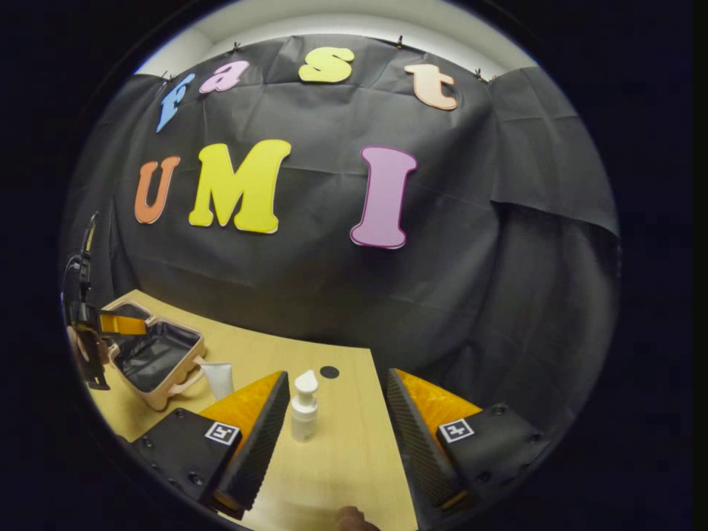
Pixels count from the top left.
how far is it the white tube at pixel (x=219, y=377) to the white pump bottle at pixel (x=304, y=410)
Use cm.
Roughly 16.2 centimetres
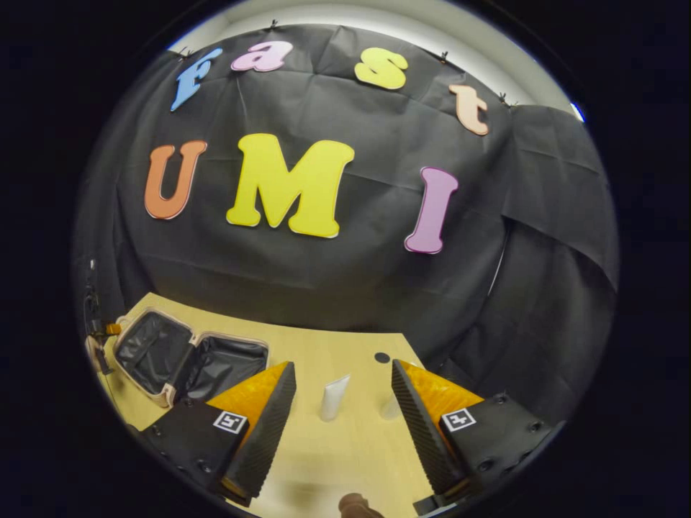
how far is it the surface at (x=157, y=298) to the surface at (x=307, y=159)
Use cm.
Roughly 82.1 centimetres
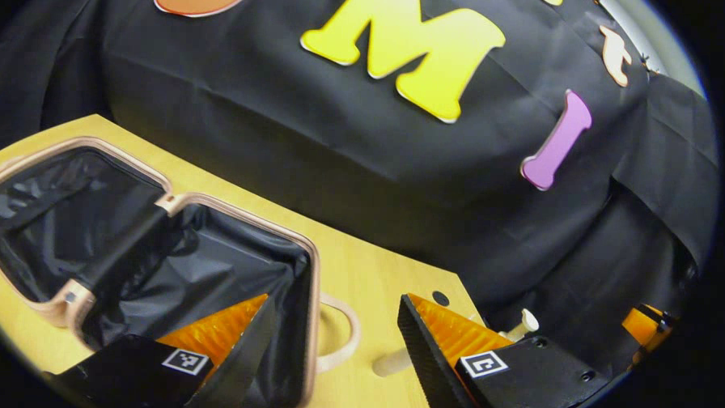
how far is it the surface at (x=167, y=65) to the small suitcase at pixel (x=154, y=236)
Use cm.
Roughly 37.7 centimetres
